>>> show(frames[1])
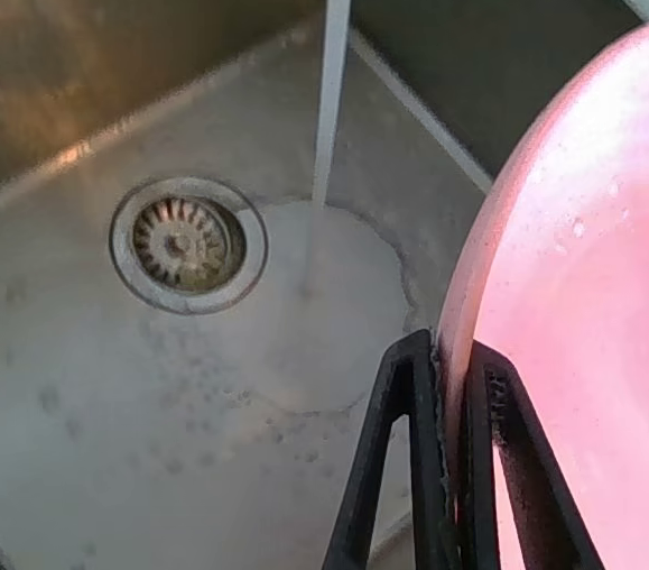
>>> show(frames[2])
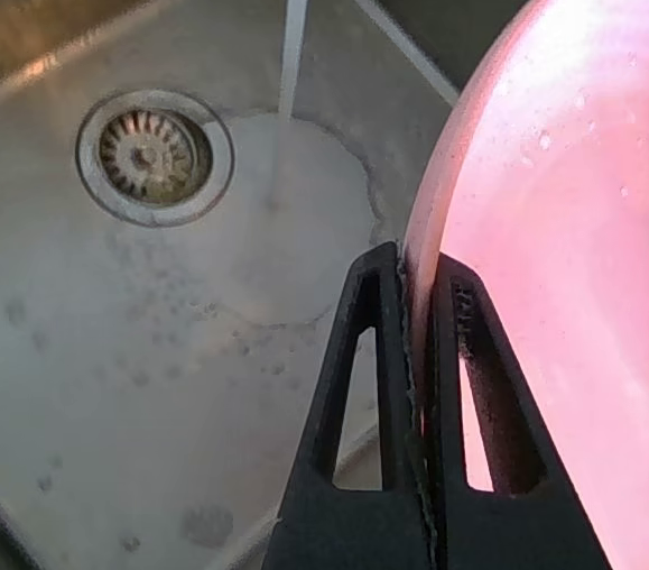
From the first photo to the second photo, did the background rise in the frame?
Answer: yes
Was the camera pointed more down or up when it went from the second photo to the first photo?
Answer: up
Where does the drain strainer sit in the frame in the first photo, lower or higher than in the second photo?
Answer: lower
